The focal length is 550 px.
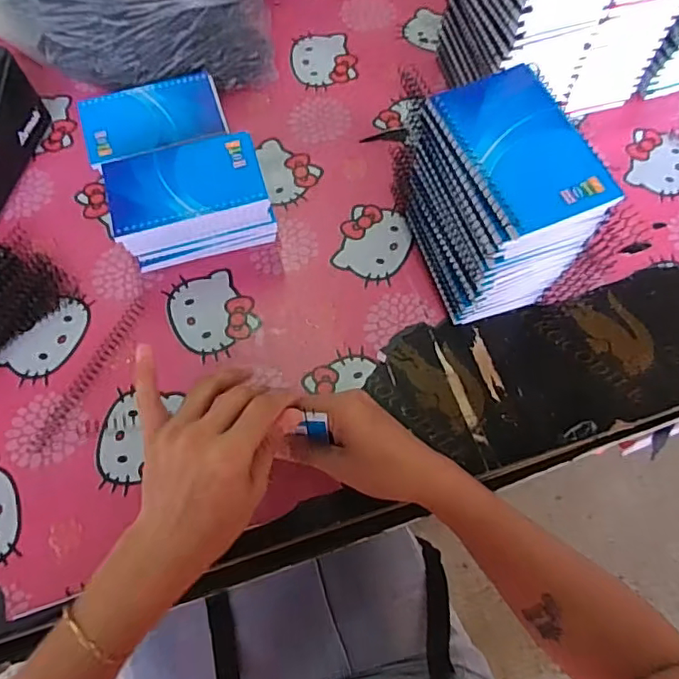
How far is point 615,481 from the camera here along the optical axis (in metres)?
1.383

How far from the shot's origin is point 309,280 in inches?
20.90

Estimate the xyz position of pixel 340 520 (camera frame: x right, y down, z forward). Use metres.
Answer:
(0.001, 0.150, 0.452)

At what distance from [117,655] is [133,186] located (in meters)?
0.361

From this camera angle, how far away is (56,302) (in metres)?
0.515

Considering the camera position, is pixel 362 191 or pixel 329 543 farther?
pixel 362 191

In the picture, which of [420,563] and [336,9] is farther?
[336,9]

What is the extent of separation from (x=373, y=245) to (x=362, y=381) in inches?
5.61

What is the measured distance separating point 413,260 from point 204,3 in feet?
1.139

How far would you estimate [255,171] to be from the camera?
1.594 feet

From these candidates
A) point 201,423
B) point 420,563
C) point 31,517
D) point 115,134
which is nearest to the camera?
point 201,423

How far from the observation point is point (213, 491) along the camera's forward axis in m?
0.332

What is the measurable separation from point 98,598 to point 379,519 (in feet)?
0.711

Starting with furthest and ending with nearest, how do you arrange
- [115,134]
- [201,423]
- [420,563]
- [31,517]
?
[420,563] → [115,134] → [31,517] → [201,423]

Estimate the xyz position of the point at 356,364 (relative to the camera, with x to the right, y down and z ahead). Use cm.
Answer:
(1.5, 2.2, 49.5)

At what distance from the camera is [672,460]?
1.413 metres

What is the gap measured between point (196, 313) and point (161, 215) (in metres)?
0.096

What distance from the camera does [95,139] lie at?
53.8cm

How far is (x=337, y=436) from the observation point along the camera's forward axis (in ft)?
1.330

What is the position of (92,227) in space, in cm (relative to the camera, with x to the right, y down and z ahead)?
(-24.9, -11.3, 55.2)

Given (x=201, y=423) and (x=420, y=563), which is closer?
(x=201, y=423)

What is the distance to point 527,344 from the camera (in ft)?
1.671

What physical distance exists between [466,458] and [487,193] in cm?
22.1
